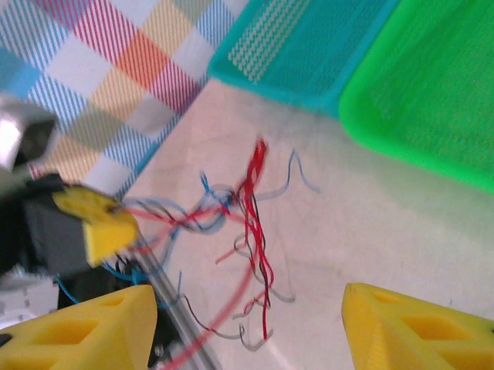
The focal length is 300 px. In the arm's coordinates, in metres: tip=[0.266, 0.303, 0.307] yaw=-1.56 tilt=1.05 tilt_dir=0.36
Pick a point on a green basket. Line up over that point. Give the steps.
Green basket: pixel (417, 100)
Going straight down, the gripper lands at: (394, 333)
Error right in the picture ≈ 0.091 m
Error up in the picture ≈ 0.264 m
Picture right, in the arm's axes = (cos(yaw), sin(yaw)) = (cos(-1.56), sin(-1.56)) = (0.011, -1.000)
Picture up, in the arm's axes = (-sin(yaw), cos(yaw)) = (1.000, 0.011)
Move = error right × picture right + error up × picture up = 0.091 × (0.011, -1.000) + 0.264 × (1.000, 0.011) = (0.265, -0.088) m
Target = tip + move = (0.266, 0.303) + (0.265, -0.088) = (0.531, 0.215) m
Length of the move = √(0.265² + (-0.088)²) = 0.279 m
Lined up already (within 0.02 m)? 0.279 ≥ 0.02, so no
